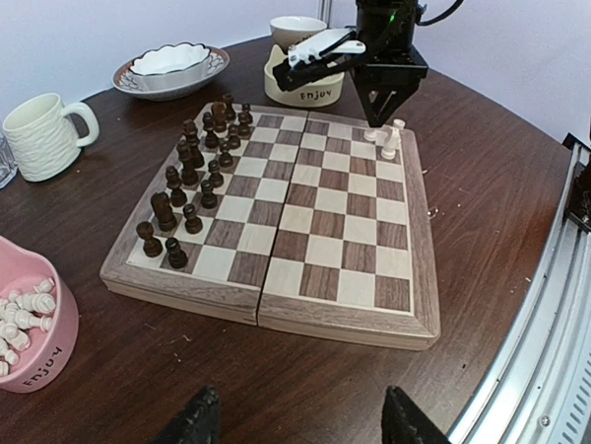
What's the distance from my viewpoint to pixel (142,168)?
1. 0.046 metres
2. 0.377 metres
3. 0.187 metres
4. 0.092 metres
2.
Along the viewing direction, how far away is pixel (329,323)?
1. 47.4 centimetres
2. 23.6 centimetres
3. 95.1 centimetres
2.
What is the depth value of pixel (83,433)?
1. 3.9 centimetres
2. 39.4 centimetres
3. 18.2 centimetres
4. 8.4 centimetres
3.
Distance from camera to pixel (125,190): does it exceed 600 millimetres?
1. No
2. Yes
1.
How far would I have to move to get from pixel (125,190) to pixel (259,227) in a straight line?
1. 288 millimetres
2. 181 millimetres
2.
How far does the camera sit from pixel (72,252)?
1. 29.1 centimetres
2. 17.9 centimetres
1.
